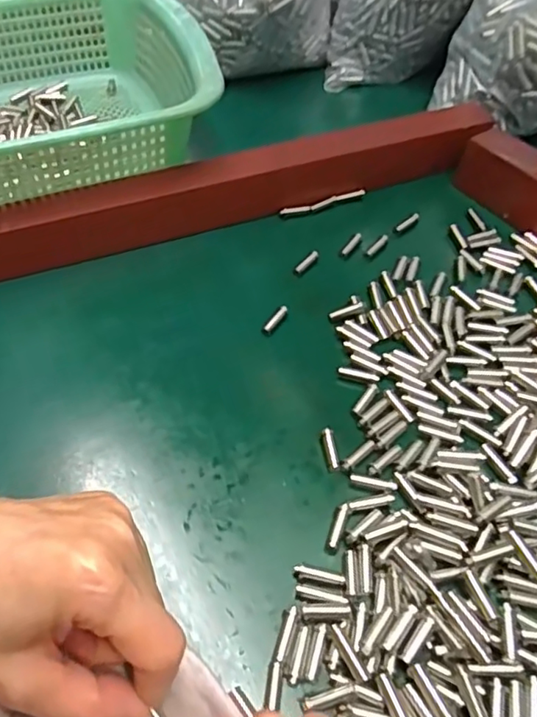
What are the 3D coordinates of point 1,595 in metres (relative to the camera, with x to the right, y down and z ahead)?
(-0.087, 0.076, 0.180)

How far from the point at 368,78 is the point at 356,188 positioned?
156 millimetres

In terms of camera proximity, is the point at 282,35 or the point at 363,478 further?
the point at 282,35

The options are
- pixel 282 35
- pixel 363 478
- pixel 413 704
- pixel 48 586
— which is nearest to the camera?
pixel 48 586

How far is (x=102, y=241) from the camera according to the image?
1.158 feet

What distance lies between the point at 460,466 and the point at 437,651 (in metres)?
0.08

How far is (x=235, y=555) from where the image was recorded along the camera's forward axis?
0.854 feet

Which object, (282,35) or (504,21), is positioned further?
(282,35)

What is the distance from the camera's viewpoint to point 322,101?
507 mm

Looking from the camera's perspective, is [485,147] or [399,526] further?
[485,147]

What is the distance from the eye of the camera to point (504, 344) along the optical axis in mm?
340

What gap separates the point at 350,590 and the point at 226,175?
24.6 cm

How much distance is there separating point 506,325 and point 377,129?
0.522 ft

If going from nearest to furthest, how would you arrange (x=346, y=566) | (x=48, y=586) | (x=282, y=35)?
(x=48, y=586) < (x=346, y=566) < (x=282, y=35)

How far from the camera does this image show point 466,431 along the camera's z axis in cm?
30.3

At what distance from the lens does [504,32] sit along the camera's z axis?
411 mm

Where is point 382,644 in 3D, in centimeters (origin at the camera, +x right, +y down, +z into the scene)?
(4.2, 11.0, 23.7)

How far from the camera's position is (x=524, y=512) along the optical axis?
0.910 feet

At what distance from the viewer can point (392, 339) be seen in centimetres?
33.6

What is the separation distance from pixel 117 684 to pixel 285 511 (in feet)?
0.33

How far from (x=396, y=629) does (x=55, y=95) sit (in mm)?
442

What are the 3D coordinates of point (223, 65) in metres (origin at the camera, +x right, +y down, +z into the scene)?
(-0.040, -0.250, 0.482)

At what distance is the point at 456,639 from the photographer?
0.786ft
